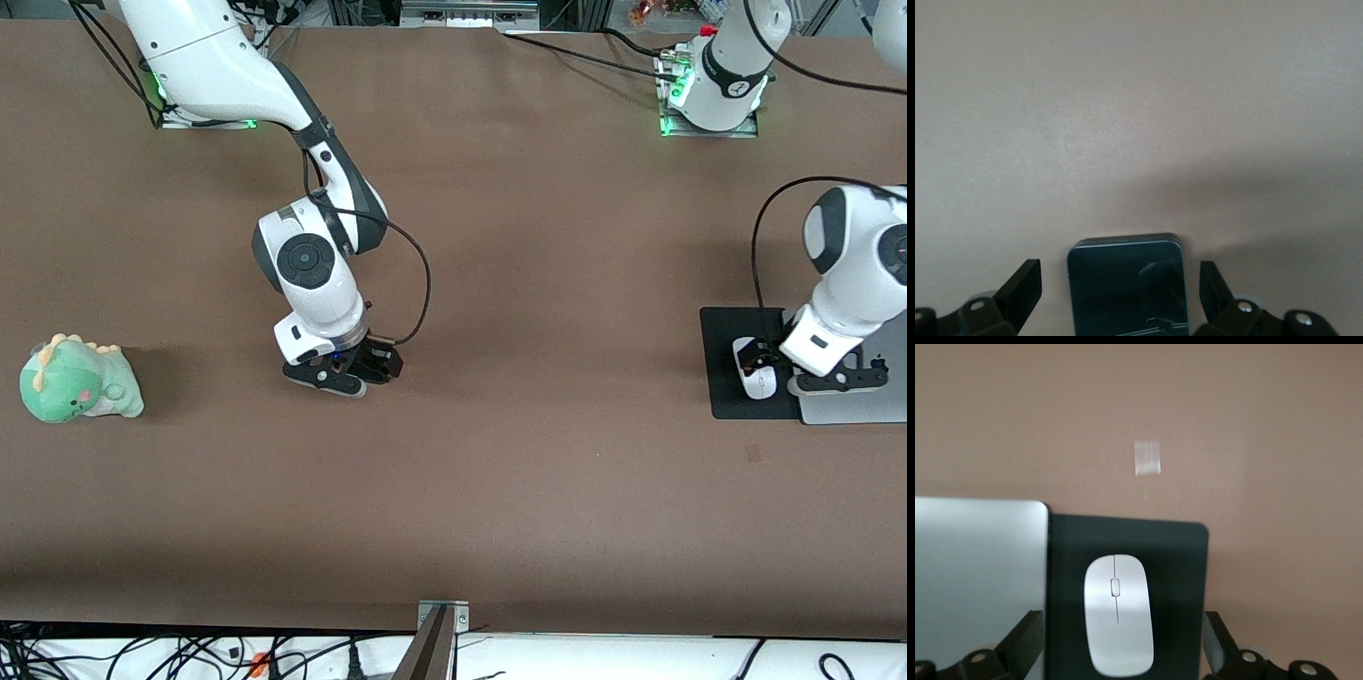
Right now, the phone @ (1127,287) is 1.6 cm from the gripper tips.
